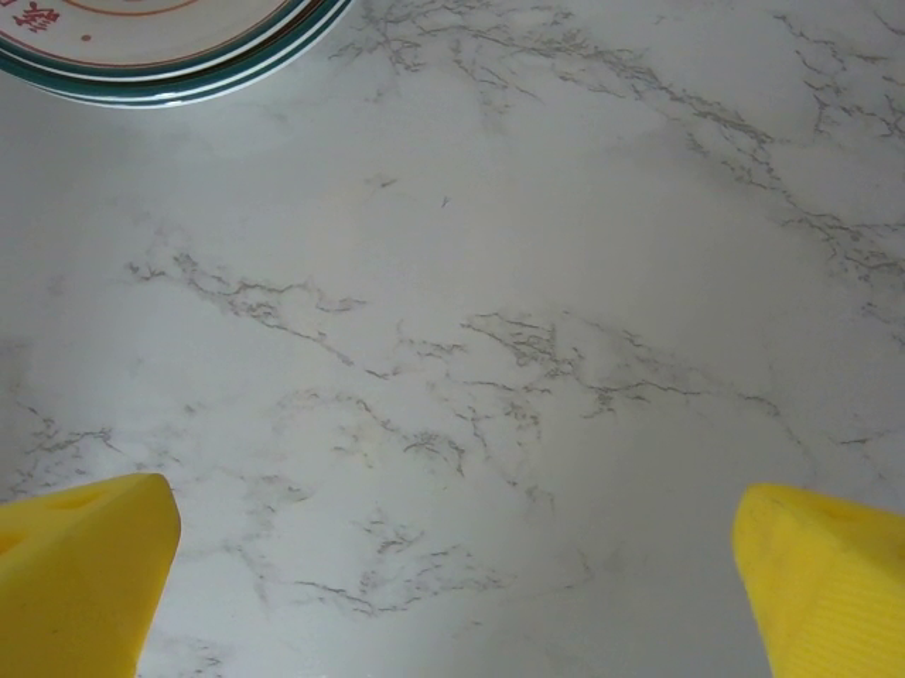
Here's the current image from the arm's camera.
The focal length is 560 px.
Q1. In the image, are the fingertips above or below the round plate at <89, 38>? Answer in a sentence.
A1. The fingertips appear below the round plate at <89, 38> in the image.

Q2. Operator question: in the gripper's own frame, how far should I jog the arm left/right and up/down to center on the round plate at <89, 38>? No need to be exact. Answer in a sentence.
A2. To line the gripper up with the round plate at <89, 38> in its own frame, it should move 14 centimeters left and 7 centimeters up.

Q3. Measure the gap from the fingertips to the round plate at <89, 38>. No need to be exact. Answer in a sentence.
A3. The straight-line distance between the gripper tips and the round plate at <89, 38> is 23 centimeters.

